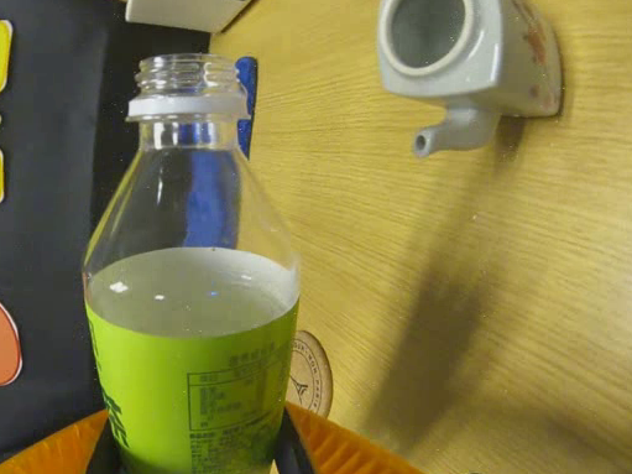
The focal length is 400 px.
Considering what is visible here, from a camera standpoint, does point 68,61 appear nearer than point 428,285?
No

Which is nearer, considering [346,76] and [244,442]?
[244,442]

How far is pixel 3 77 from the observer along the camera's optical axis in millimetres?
396

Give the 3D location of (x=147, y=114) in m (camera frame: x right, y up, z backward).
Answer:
(-0.041, 0.037, -0.090)

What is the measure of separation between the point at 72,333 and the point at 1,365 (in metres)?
0.183

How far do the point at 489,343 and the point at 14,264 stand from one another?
0.655 metres

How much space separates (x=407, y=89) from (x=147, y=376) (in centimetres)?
13.5

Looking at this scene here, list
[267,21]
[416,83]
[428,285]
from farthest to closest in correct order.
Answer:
[267,21]
[428,285]
[416,83]

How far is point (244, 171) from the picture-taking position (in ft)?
0.338

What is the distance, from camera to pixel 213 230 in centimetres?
9.3

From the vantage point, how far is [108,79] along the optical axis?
1.559 ft

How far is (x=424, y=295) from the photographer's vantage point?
0.209 m

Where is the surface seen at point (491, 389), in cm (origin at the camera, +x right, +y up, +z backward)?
(8.8, -7.6, -16.1)

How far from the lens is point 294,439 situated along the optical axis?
0.383 ft

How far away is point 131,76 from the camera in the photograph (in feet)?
1.614

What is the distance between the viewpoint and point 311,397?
0.915ft

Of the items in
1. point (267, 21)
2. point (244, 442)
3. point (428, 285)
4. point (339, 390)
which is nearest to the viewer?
point (244, 442)

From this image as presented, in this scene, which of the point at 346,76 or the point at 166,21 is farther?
the point at 166,21

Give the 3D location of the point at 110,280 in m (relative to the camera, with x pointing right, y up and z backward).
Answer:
(-0.049, -0.012, -0.086)

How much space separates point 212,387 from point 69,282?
59.4 centimetres

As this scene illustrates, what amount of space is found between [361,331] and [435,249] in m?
0.084

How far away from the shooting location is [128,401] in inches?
3.59

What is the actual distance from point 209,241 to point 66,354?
69.5 centimetres
